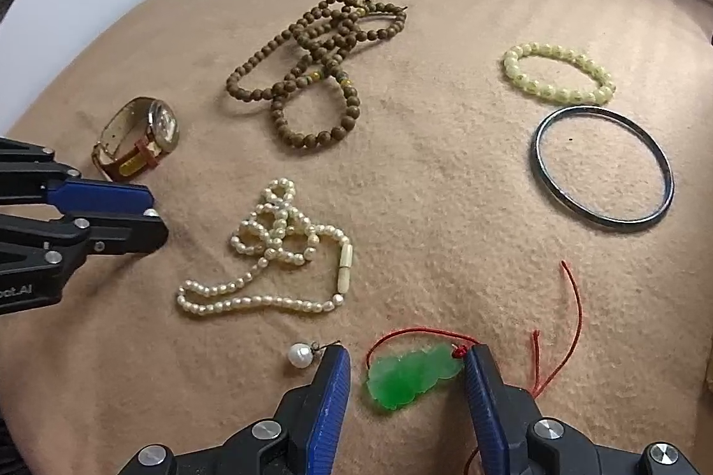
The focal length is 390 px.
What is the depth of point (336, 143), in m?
0.174
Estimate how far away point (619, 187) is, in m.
0.150
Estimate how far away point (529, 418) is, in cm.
8.3
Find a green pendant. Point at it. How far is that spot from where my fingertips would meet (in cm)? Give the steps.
Where the fingertips would meet: at (410, 362), depth ≈ 12.9 cm
Green pendant: at (396, 381), depth ≈ 12.3 cm
Ahead = object depth − fingertip depth = 12.3 − 12.9 = -0.6 cm
Right of the fingertips ≈ -0.5 cm
Down from the fingertips ≈ 0.5 cm
Total distance = √(ahead² + right² + down²) = √((-0.6)² + (-0.5)² + 0.5²) = 0.9 cm
